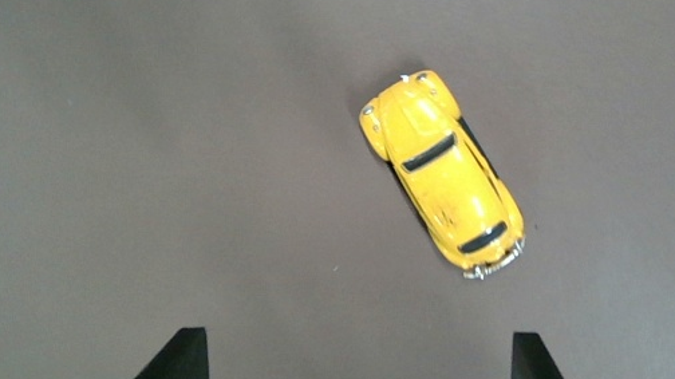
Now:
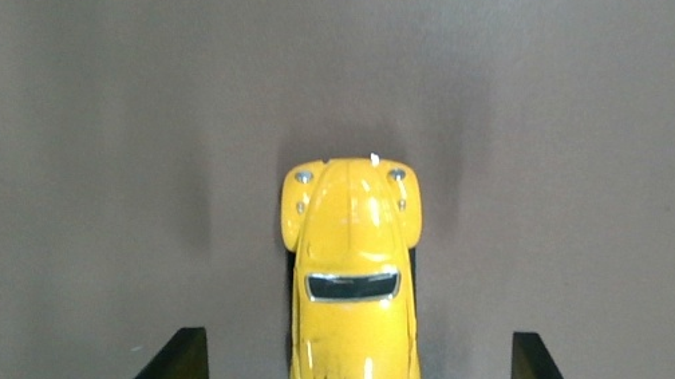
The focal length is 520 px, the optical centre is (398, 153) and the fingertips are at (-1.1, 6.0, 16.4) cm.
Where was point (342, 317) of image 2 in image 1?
[433, 172]
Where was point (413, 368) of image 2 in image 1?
[497, 185]
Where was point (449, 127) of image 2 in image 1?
[442, 30]
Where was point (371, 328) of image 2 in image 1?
[453, 170]
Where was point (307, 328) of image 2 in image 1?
[417, 191]
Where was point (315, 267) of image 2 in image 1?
[403, 156]
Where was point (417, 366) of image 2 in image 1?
[500, 184]
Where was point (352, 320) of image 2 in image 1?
[440, 171]
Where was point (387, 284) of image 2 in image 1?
[449, 141]
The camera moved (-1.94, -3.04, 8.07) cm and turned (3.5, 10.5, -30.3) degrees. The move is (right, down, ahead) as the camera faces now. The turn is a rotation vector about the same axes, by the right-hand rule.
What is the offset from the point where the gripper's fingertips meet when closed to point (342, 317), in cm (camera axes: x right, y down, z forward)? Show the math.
Same point in image 1: (433, 172)
Lens distortion: small
Corrected for the turn = (433, 172) rotated by (-3.5, -10.5, 30.3) degrees = (319, 193)
Disparity in y = 193 - 317 = -124 px
Pixels from centre = 193 - 153 = 40 px
Depth = (focal length * move down - pixels from centre * move ahead) / disparity = (520 * (-3.04) - 40 * 8.07) / (-124) = (-1580.8 - 322.8) / (-124) = -1903.6 / (-124) = 15.4 cm
Right of the camera = (x - centre x) * depth / focal length = (342 - 398) * 15.4 / 520 = -1.7 cm
Down from the camera = (y - centre y) * depth / focal length = (317 - 153) * 15.4 / 520 = 4.9 cm
From the fingertips = (right, down, depth) - fingertips = (-1.7, 4.9, 15.4) - (-1.1, 6.0, 16.4) = (-0.6, -1.1, -1.0) cm
Would the fingertips close on that exact spot? maybe
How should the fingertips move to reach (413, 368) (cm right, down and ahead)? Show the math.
Same point in image 1: (497, 185)
Lens distortion: small
Corrected for the turn = (497, 185) rotated by (-3.5, -10.5, 30.3) degrees = (368, 236)
Disparity in y = 236 - 368 = -132 px
Pixels from centre = 236 - 153 = 83 px
Depth = (focal length * move down - pixels from centre * move ahead) / disparity = (520 * (-3.04) - 83 * 8.07) / (-132) = (-1580.8 - 669.81) / (-132) = -2250.61 / (-132) = 17.1 cm
Right of the camera = (x - centre x) * depth / focal length = (413 - 398) * 17.1 / 520 = 0.5 cm
Down from the camera = (y - centre y) * depth / focal length = (368 - 153) * 17.1 / 520 = 7.1 cm
From the fingertips = (right, down, depth) - fingertips = (0.5, 7.1, 17.1) - (-1.1, 6.0, 16.4) = (1.6, 1.1, 0.7) cm
Would the fingertips close on that exact spot? maybe
